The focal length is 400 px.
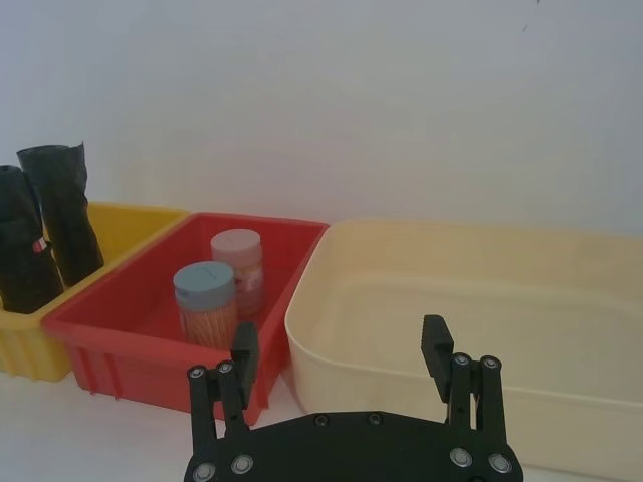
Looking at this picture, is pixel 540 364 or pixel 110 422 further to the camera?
pixel 540 364

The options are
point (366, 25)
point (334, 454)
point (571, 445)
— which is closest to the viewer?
point (334, 454)

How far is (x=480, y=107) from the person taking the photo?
1.328ft

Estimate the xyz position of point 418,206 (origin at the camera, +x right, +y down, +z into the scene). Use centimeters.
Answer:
(11.5, -4.2, 47.9)

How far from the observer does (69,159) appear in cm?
38.2

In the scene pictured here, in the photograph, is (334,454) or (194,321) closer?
(334,454)

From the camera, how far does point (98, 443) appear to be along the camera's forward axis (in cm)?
28.2

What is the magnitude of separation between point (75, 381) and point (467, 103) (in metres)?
0.448

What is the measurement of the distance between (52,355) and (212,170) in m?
0.309

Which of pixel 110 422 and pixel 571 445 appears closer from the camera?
pixel 571 445

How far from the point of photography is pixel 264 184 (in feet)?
1.756

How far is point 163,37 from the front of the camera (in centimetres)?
48.0

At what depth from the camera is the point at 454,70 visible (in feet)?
1.298

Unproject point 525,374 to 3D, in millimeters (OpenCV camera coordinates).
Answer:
(175, 115, 339)

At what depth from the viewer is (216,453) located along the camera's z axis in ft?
0.335

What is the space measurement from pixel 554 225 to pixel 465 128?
0.148m

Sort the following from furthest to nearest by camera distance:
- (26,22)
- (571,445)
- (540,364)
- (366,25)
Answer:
(26,22), (366,25), (540,364), (571,445)

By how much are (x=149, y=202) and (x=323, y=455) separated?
0.586m

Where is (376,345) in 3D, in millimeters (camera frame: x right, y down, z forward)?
(50, 100, 375)

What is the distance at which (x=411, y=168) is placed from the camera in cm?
46.0

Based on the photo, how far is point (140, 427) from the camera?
292 mm

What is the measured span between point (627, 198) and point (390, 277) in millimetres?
257

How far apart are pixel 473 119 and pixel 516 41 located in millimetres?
79
